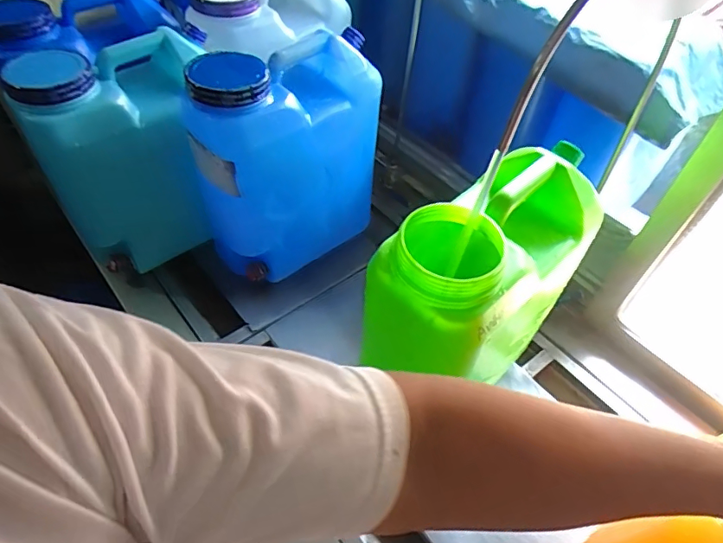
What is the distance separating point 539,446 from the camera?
291mm

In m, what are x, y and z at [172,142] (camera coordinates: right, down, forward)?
(-0.302, -0.206, 0.784)

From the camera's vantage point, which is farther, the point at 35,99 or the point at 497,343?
the point at 35,99

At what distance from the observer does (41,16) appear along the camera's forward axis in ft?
2.722

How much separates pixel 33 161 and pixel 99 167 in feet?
2.090

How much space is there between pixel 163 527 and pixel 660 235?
0.780 metres

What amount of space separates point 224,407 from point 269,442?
1.02 inches

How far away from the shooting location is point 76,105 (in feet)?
2.358

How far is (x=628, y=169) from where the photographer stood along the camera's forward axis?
89.0cm

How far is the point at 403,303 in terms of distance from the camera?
1.740 feet

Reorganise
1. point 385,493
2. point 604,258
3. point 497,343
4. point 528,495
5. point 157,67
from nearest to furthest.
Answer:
point 385,493
point 528,495
point 497,343
point 157,67
point 604,258

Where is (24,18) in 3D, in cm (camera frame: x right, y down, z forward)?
(-57.6, -43.2, 84.0)

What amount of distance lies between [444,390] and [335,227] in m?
0.676

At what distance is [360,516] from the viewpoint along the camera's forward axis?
25.4 cm

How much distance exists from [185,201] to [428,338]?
0.563 m

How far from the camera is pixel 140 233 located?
3.178 ft

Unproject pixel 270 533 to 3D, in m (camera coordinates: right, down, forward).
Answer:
(-0.044, 0.126, 0.237)

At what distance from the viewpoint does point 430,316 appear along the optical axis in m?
0.506

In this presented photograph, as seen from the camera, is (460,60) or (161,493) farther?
(460,60)

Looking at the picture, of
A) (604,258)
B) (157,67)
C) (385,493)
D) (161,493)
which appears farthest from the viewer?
(604,258)

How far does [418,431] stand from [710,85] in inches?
36.68

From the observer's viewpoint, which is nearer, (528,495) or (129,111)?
(528,495)

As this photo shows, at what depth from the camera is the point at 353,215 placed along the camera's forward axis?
95.1 cm
